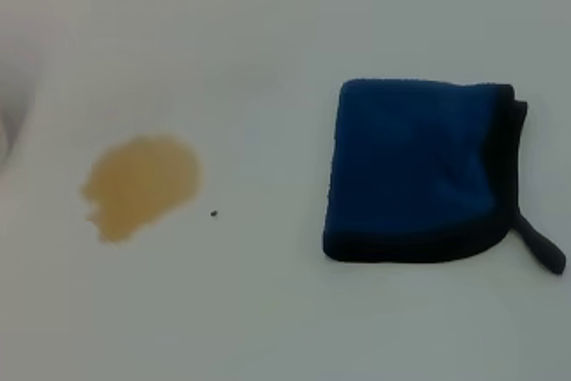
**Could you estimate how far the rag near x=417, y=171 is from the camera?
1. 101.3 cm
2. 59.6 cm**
2. 59.6 cm

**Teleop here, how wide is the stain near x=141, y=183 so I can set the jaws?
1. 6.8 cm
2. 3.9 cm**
1. 6.8 cm

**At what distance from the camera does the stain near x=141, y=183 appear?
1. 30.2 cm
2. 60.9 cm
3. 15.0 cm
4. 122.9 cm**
2. 60.9 cm

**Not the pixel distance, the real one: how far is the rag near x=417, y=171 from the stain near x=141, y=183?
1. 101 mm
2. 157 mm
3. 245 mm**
2. 157 mm

